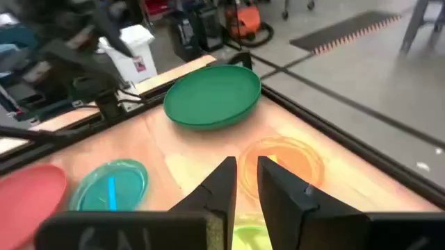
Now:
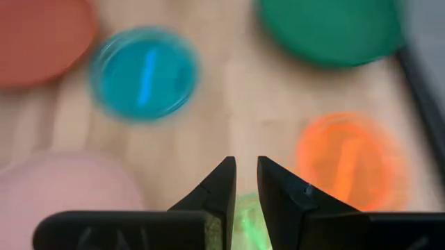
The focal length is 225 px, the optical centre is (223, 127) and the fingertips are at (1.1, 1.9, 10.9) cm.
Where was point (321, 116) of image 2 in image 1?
[241, 152]
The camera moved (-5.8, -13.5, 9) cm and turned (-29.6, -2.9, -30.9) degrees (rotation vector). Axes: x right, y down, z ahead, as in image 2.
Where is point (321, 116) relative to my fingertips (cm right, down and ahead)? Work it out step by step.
Match in image 1: (241, 152)
Lens distortion: small
Corrected for the turn = (241, 152) rotated by (29.6, 2.9, 30.9) degrees = (270, 46)
Disparity in y = 46 - 116 = -70 px
Pixels from centre = 46 - 127 = -81 px
Depth = (focal length * move down - pixels from centre * move ahead) / disparity = (225 * (-13.5) - (-81) * 9) / (-70) = (-3037.5 - (-729)) / (-70) = -2308.5 / (-70) = 33.0 cm
Right of the camera = (x - centre x) * depth / focal length = (321 - 223) * 33.0 / 225 = 14.4 cm
Down from the camera = (y - centre y) * depth / focal length = (116 - 127) * 33.0 / 225 = -1.6 cm
From the fingertips = (right, down, depth) - fingertips = (14.4, -1.6, 33.0) - (1.1, 1.9, 10.9) = (13.3, -3.5, 22.1) cm
Would the fingertips close on that exact spot? no
